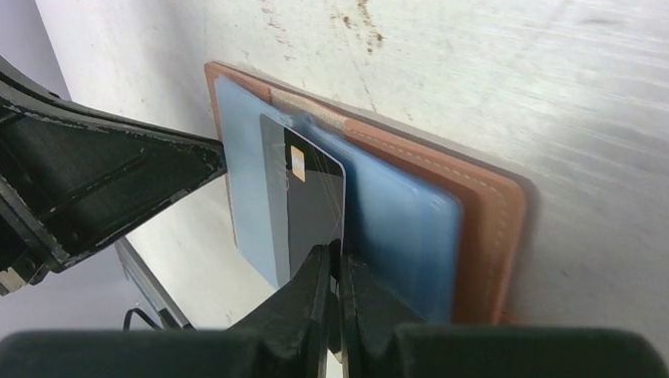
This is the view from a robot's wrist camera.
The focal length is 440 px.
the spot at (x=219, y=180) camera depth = 249 millimetres
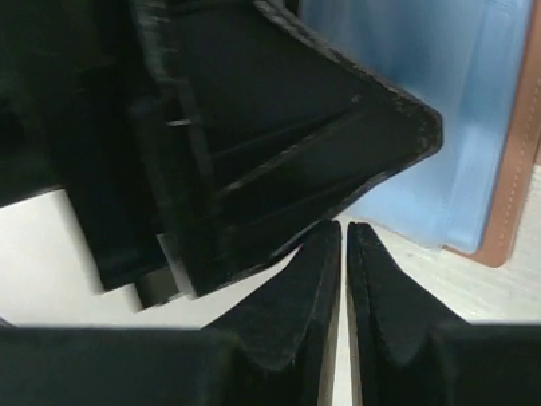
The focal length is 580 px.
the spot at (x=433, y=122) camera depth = 165 millimetres
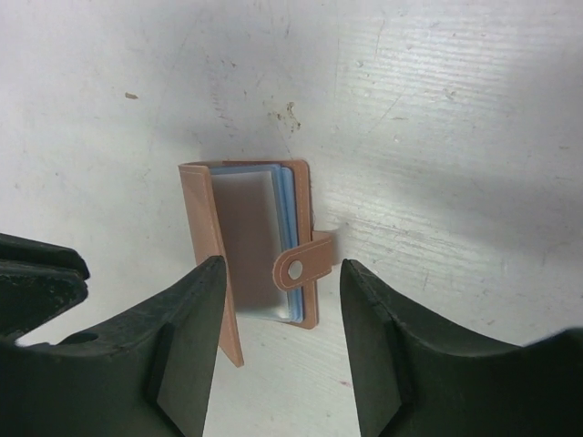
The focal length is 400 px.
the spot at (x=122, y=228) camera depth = 316 millimetres
